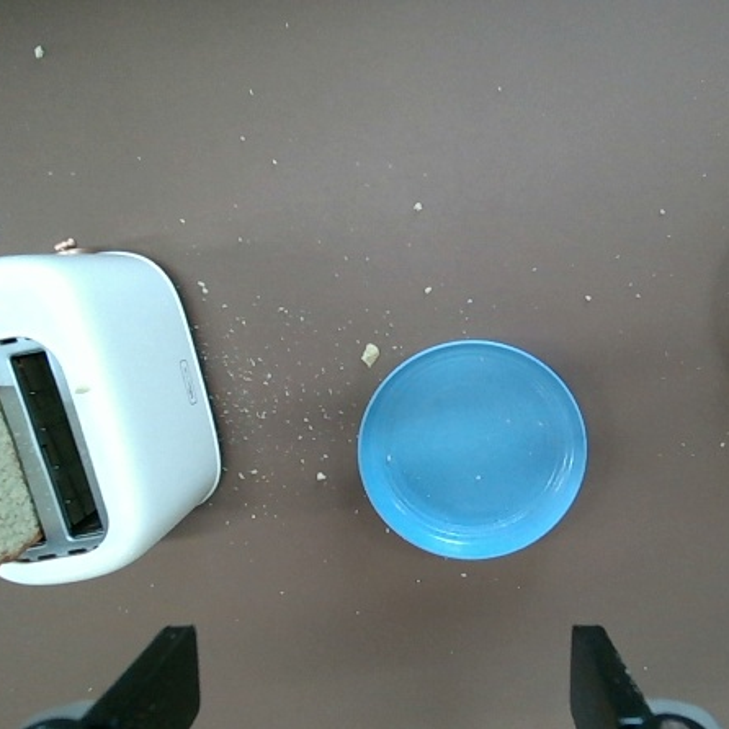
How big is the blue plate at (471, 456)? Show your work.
Physical span ≈ 19.6 cm
Opposite edges: (358, 449), (585, 449)
Span in the image = 585 - 358 = 227 px
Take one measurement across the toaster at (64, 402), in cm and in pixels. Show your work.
Physical span ≈ 21.2 cm
Opposite edges: (15, 256), (119, 566)
Span in the image = sqrt((119 - 15)^2 + (566 - 256)^2) = 327 px
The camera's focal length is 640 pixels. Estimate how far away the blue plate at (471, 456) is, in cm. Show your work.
Distance from the camera = focal length * physical span / span in the image = 640 * 19.6 / 227 = 55.3 cm
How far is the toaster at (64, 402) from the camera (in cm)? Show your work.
Distance from the camera = focal length * physical span / span in the image = 640 * 21.2 / 327 = 41.5 cm
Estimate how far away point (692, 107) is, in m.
0.506
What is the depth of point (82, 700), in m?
0.637
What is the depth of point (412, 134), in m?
0.515
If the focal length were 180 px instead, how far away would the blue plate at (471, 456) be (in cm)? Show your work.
Distance from the camera = focal length * physical span / span in the image = 180 * 19.6 / 227 = 15.5 cm
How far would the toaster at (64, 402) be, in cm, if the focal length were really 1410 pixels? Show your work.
Distance from the camera = focal length * physical span / span in the image = 1410 * 21.2 / 327 = 91.4 cm
